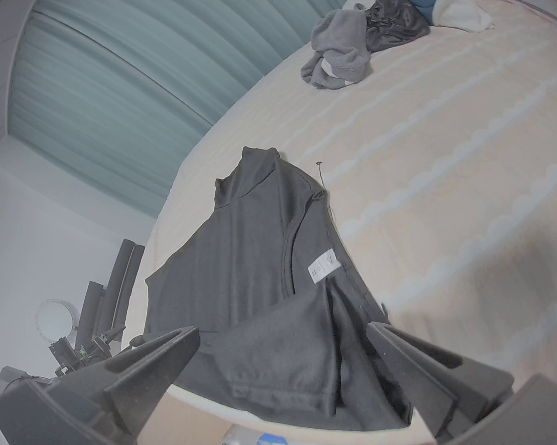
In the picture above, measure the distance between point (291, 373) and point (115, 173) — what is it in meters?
2.58

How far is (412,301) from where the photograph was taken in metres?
0.11

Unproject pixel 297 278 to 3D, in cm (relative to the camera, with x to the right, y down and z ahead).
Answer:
(2.0, 5.9, 18.6)

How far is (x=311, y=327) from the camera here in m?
0.14

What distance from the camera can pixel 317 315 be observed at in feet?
0.48

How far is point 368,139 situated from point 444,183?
0.11 meters

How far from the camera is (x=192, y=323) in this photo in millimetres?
276

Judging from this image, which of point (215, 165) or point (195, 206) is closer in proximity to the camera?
point (195, 206)

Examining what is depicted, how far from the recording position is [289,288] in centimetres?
18.5

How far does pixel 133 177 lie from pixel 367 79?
241.6 centimetres

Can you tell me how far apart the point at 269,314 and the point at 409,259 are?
0.14 m

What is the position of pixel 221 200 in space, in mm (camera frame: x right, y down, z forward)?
(-123, -48, 391)

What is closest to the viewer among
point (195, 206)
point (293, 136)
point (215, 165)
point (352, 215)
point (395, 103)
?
point (352, 215)

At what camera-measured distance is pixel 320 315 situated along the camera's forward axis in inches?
5.67

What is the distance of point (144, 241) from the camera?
2097 millimetres

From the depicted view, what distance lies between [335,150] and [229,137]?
56.1cm

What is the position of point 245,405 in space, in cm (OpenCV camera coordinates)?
(-3.5, 19.1, 13.8)

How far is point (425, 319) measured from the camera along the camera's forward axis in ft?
0.32

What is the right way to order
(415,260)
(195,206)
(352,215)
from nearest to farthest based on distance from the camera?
(415,260) < (352,215) < (195,206)

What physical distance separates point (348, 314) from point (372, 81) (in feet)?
1.18

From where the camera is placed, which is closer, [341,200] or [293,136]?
[341,200]

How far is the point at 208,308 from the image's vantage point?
263 millimetres

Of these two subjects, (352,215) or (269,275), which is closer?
(352,215)
